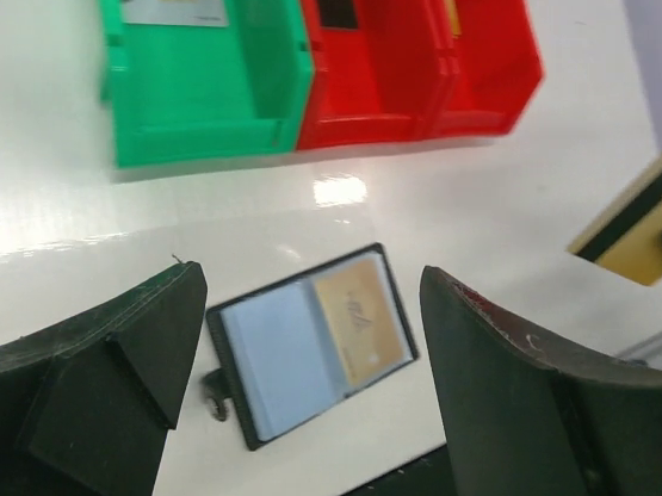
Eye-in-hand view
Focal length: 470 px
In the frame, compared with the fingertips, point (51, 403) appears lower.
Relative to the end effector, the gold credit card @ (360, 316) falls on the right.
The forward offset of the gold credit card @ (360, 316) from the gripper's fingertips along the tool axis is 9.1 centimetres.
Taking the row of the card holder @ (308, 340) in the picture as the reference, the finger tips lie above it.
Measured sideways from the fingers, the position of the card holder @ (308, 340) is 0.8 centimetres to the left.
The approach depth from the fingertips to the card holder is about 6.6 centimetres.
